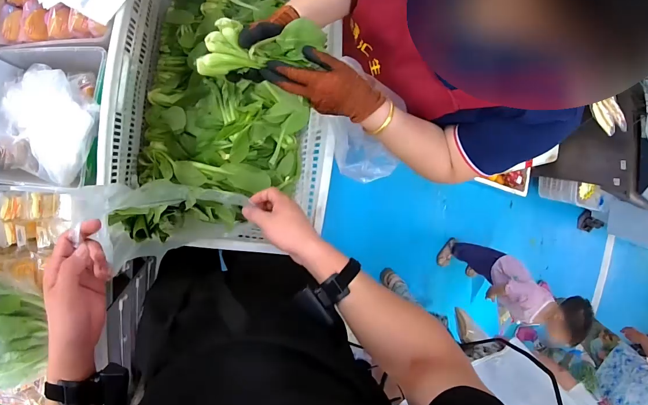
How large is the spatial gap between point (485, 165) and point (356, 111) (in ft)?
0.73

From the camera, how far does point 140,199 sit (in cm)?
47.2

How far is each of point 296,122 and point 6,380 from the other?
2.800 feet

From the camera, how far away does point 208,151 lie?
761 mm

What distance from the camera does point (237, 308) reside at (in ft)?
1.51

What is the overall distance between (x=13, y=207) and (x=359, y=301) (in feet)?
2.37

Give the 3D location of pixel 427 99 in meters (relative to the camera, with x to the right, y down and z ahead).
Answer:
(0.167, -0.160, 0.523)

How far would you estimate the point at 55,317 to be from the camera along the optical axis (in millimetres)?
277

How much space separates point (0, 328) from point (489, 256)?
73.39 inches

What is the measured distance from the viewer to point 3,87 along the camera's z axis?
1.729ft

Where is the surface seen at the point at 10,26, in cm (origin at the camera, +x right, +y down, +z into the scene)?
(-62.3, -42.1, 46.9)

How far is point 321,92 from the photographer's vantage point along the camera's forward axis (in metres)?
0.45

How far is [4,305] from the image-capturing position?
43.1cm

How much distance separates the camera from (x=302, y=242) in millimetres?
518

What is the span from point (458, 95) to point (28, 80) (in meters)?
0.74

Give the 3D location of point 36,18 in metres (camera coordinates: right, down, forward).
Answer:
(-0.564, -0.428, 0.495)

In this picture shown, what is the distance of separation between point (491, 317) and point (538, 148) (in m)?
1.68

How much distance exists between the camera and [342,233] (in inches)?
65.94
